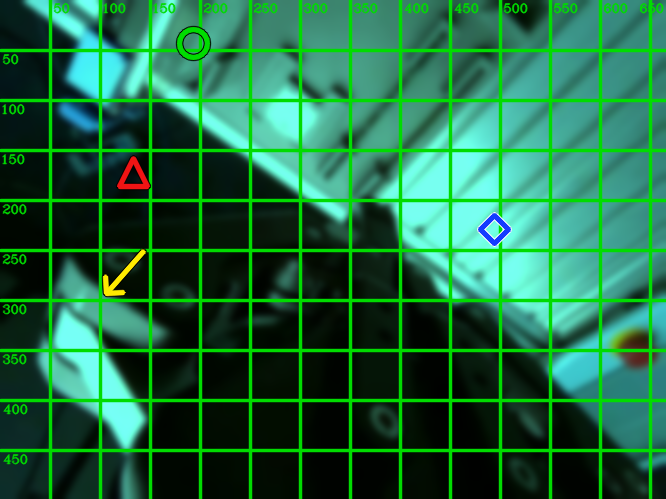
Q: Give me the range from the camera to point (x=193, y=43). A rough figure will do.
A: 22 centimetres
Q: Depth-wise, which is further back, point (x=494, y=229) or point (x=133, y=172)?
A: point (x=133, y=172)
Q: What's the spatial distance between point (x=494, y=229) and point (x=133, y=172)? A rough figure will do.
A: 117 centimetres
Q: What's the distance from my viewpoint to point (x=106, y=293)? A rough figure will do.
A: 7 centimetres
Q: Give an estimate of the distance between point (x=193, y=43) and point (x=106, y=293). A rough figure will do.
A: 19 centimetres
